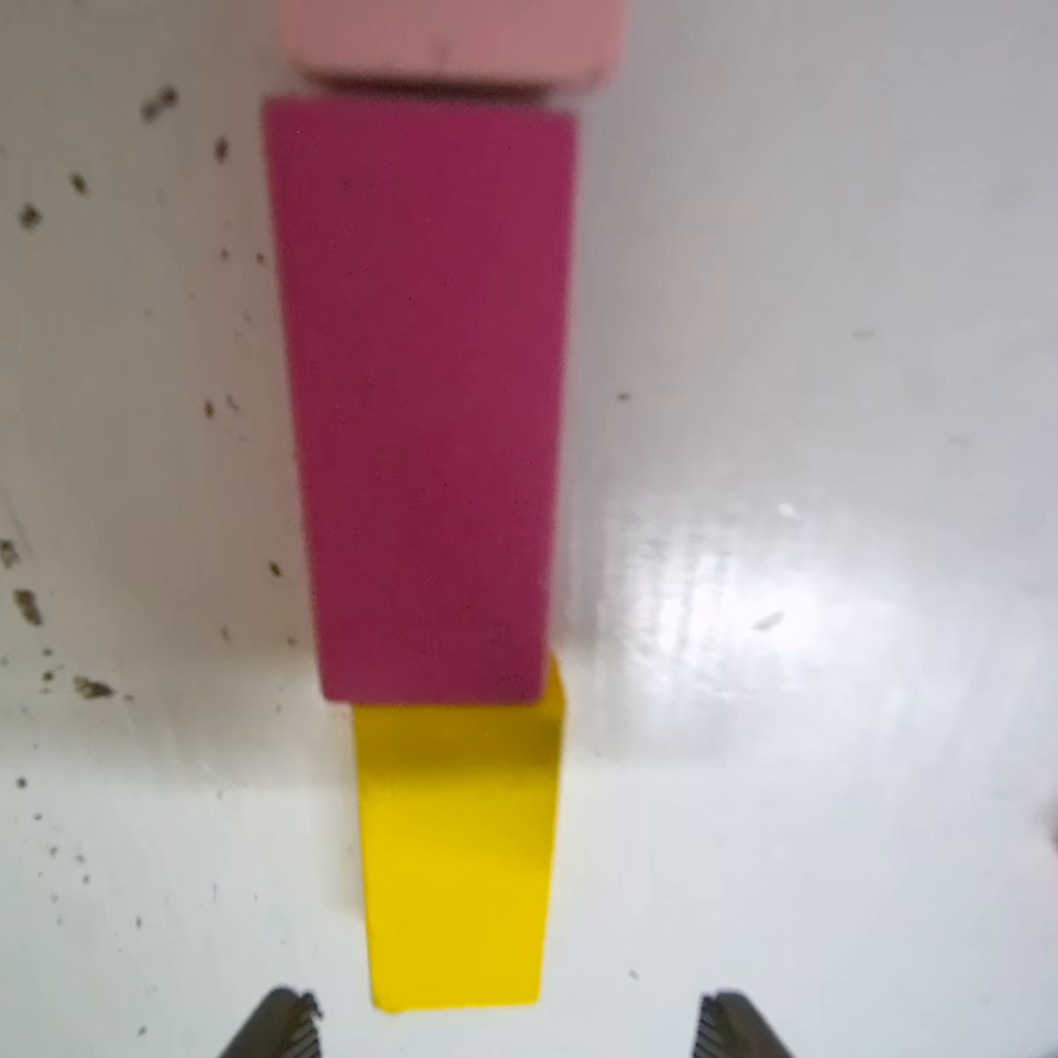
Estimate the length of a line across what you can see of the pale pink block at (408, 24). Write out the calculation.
True size ~ 2.9 cm
Endpoints: (277, 24), (624, 24)
Size in pixels = 624 - 277 = 347 px
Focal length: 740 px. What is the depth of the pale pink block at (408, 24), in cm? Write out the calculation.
Depth = focal length * true size / size in pixels = 740 * 2.9 / 347 = 6.2 cm
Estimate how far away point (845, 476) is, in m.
0.098
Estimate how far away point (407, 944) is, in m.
0.114
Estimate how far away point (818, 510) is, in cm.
10.0
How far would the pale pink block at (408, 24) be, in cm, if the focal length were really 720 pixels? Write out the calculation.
Depth = focal length * true size / size in pixels = 720 * 2.9 / 347 = 6.0 cm
